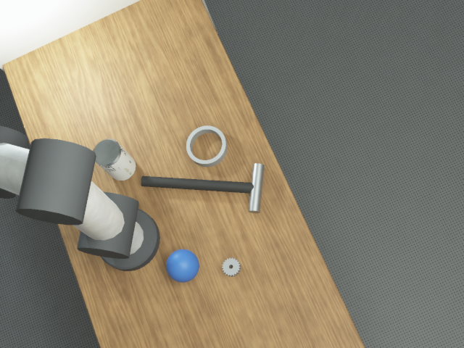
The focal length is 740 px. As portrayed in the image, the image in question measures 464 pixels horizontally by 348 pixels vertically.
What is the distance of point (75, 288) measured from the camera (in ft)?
7.990

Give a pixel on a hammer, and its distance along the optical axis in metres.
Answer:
(216, 185), 1.692 metres

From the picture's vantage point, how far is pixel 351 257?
2.315 m

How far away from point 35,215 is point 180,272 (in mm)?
452

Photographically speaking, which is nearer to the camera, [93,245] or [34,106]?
[93,245]

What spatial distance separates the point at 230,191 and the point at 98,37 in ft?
1.787

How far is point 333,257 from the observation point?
232.4 centimetres

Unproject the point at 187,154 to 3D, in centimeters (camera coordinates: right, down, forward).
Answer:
(-10.5, -4.7, 175.3)

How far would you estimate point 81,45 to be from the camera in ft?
6.185

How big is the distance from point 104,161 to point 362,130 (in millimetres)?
1056

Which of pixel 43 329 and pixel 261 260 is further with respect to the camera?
pixel 43 329

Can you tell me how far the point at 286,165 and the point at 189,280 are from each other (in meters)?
0.891

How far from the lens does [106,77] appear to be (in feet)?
6.061

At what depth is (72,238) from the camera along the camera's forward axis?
1.740 meters

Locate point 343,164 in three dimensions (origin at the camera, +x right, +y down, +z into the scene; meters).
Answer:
(0.359, -0.029, 2.404)

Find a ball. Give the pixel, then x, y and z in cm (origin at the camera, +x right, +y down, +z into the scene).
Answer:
[183, 265], at (-10.5, 19.7, 160.4)

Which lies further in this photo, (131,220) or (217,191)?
(217,191)

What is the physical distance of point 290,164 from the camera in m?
2.434

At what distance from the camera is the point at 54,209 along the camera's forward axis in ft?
3.872
